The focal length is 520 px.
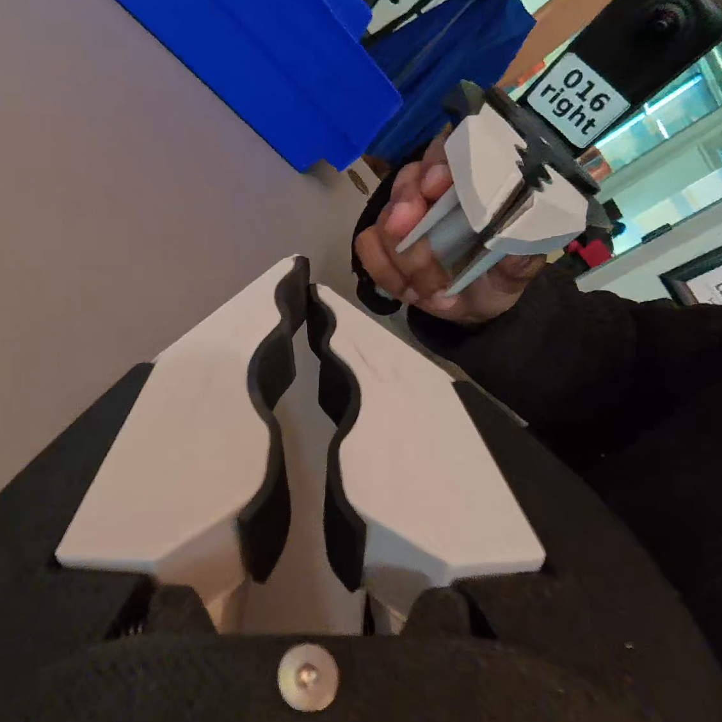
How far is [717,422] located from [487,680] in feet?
1.01

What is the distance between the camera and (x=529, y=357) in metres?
0.38

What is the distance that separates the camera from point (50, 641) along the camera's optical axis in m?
0.06

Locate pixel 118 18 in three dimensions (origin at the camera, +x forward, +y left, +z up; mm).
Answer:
(304, 158, 222)

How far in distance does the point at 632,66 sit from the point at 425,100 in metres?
1.79

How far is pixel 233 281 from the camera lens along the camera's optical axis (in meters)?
0.27

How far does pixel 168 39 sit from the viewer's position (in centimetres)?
33.1

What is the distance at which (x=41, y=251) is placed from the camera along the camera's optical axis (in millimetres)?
181

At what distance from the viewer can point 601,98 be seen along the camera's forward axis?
0.825 ft

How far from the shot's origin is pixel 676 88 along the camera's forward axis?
5.00 meters

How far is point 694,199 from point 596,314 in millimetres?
4469

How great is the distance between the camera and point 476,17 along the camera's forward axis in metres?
1.63

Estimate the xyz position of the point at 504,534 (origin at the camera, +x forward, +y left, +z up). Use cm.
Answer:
(7.2, -1.8, -2.2)

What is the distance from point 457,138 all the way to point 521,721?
0.563 feet

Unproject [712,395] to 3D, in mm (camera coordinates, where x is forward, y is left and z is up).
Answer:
(324, -202, -17)

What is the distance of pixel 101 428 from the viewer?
3.18 inches
